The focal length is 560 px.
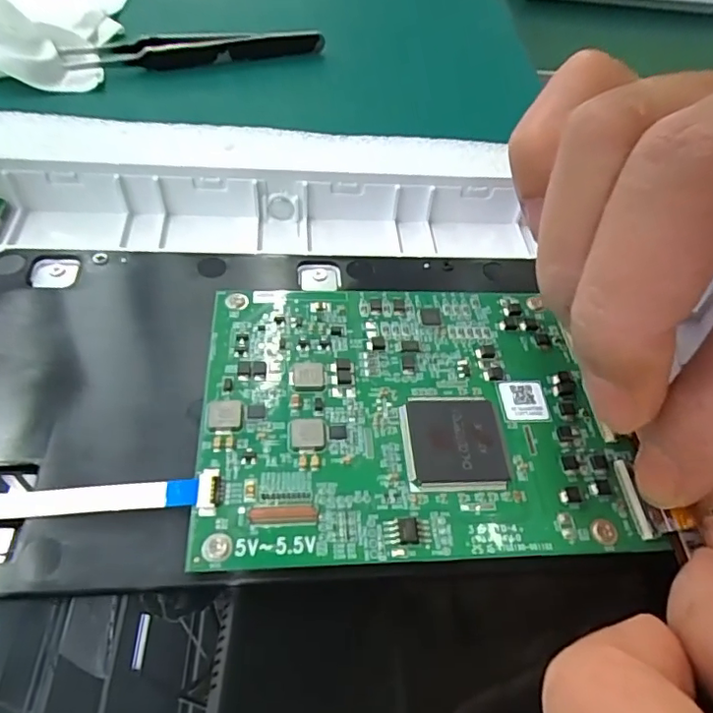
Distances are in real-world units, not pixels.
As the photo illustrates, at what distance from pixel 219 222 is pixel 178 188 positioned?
0.052ft

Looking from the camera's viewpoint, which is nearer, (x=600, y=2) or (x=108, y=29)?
(x=108, y=29)

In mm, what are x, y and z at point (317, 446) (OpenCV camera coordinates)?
(-8, 19, 117)

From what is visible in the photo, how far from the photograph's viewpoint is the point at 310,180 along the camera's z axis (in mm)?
167

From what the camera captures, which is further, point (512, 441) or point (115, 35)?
point (115, 35)

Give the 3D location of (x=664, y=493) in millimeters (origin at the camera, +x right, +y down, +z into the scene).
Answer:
(61, 27, 110)

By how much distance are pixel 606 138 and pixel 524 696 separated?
113 mm

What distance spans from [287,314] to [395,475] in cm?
4.9

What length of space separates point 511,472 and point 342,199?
99 millimetres

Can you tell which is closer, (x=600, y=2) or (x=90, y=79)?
(x=90, y=79)

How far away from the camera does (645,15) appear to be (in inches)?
17.59

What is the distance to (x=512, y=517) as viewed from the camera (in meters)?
0.112

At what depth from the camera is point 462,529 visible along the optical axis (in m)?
0.110

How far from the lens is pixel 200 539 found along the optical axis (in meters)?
0.105

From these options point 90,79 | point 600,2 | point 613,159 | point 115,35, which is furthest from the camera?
point 600,2

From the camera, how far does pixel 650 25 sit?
452 millimetres

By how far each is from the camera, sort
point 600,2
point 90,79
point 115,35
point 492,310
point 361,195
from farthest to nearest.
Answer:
1. point 600,2
2. point 115,35
3. point 90,79
4. point 361,195
5. point 492,310

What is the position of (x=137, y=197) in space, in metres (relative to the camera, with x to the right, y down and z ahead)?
(-0.066, -0.048, 0.167)

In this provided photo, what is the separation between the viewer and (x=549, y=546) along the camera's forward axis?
0.109m

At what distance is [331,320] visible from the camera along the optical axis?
139 mm

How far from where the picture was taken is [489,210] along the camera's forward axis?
180 mm

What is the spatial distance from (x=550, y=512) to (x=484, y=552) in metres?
0.017

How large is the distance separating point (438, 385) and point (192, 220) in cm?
9.6
